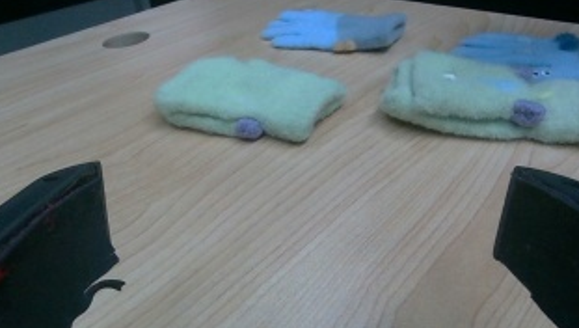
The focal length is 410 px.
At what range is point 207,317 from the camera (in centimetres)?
14.6

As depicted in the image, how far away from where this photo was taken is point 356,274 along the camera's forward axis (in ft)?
0.525

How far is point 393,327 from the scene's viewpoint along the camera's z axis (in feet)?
0.464

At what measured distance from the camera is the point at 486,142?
22.9cm

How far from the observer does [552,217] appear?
0.259 ft

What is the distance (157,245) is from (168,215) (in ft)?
0.063

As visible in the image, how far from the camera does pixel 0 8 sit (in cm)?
145.0

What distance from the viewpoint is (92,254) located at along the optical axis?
3.28 inches

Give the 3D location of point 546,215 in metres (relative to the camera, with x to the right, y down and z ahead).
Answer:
(0.049, 0.010, 0.080)

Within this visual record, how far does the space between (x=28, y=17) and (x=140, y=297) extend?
5.406 ft

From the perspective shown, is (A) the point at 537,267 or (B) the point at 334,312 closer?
(A) the point at 537,267

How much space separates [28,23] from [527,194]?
68.10 inches

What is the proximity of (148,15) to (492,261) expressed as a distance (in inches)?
18.63

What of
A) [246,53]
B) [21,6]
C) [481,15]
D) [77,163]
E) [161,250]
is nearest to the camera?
[161,250]

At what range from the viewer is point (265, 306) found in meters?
0.150

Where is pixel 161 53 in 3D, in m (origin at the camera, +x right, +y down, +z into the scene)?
(-0.123, -0.106, 0.379)

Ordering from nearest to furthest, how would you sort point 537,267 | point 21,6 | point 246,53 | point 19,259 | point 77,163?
point 19,259, point 537,267, point 77,163, point 246,53, point 21,6

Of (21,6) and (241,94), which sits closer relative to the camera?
(241,94)

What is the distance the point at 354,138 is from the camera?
23.9 cm

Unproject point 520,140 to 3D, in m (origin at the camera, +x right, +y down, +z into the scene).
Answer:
(0.126, -0.013, 0.229)

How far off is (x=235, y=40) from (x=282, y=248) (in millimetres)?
278

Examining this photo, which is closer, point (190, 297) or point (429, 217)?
point (190, 297)

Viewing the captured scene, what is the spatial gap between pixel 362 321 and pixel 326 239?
41 millimetres
